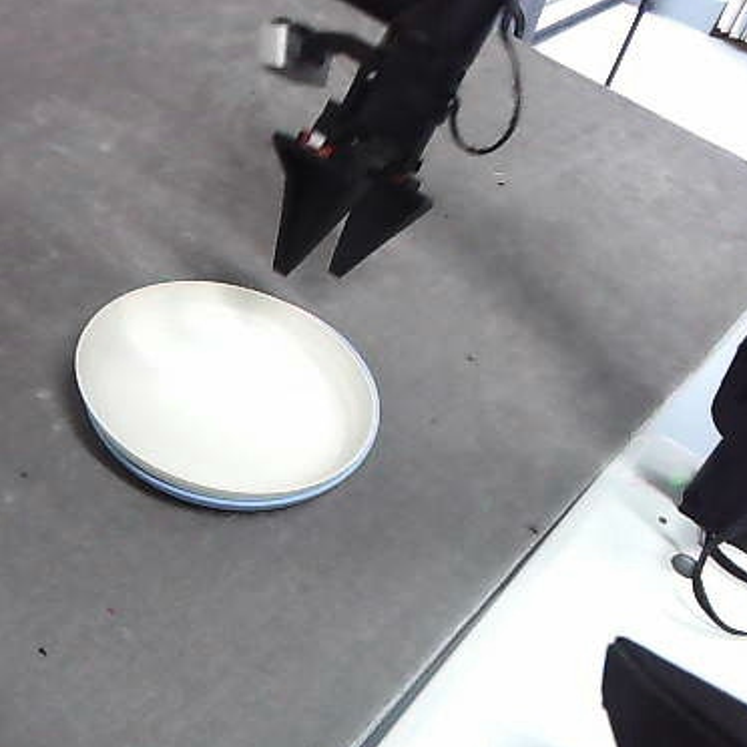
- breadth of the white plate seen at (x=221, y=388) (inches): 7.8
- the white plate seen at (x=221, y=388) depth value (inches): 24.8
